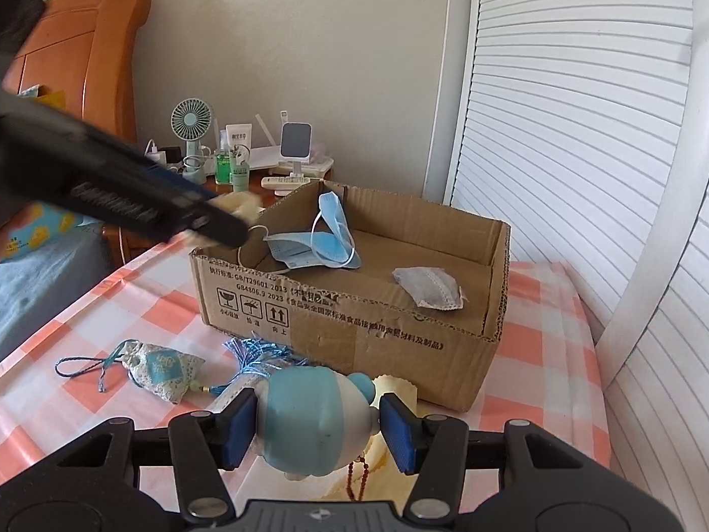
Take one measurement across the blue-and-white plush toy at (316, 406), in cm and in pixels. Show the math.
True size ≈ 4.0 cm
Opposite edges: (314, 366), (320, 476)
Size in the image = √((320 - 314)² + (476 - 366)²) = 110 px
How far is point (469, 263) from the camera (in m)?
0.438
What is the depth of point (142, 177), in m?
0.119
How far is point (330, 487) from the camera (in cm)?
21.9
